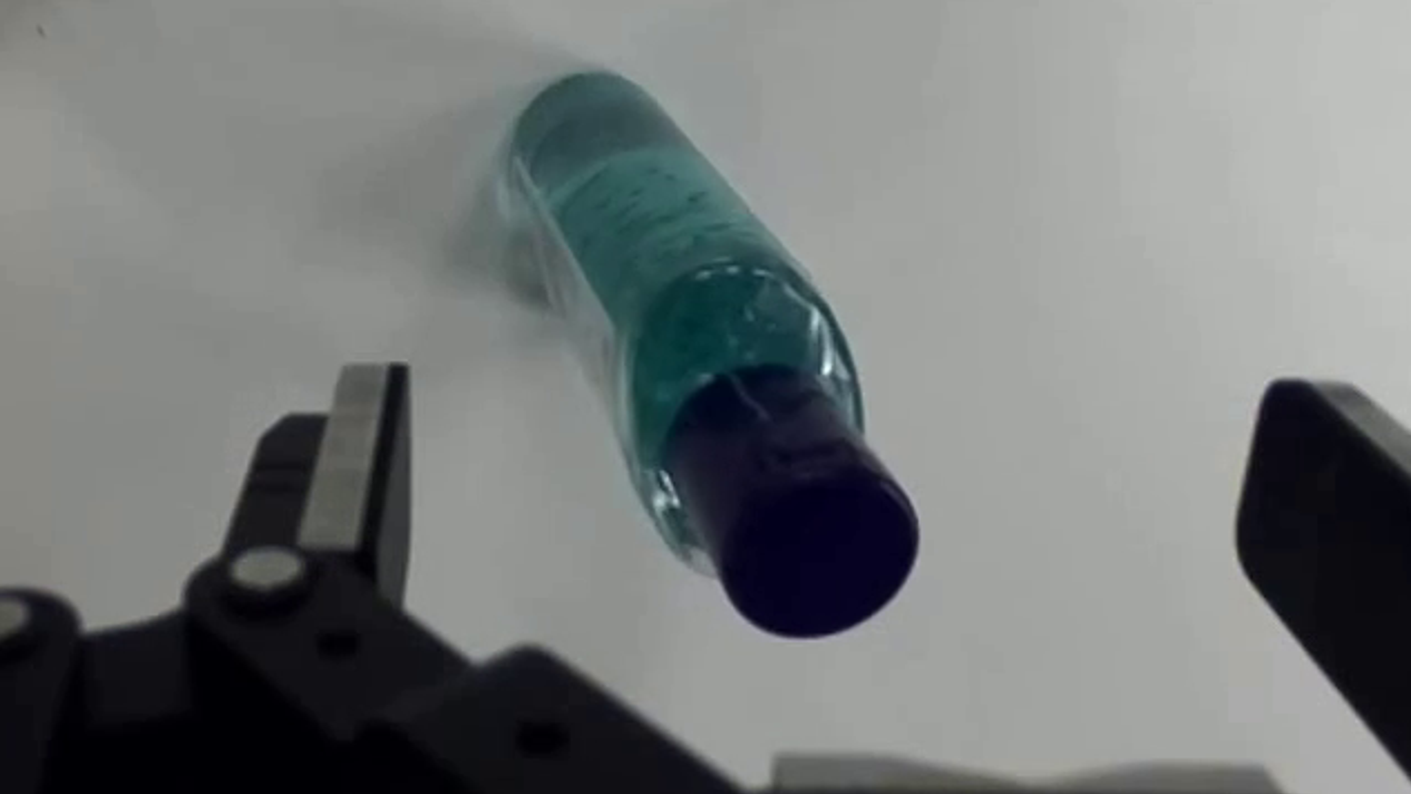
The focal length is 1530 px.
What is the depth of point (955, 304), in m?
0.296
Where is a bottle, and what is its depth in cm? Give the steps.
Location: (707, 335)
Endpoints: (609, 401), (818, 296)
Size in pixels = sqrt((818 - 609)**2 + (401 - 296)**2) = 234 px
Actual size ~ 3.0 cm
Depth = focal length * actual size / size in pixels = 1530 * 3.0 / 234 = 19.6 cm
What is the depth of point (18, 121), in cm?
25.5
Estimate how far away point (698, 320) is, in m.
0.191
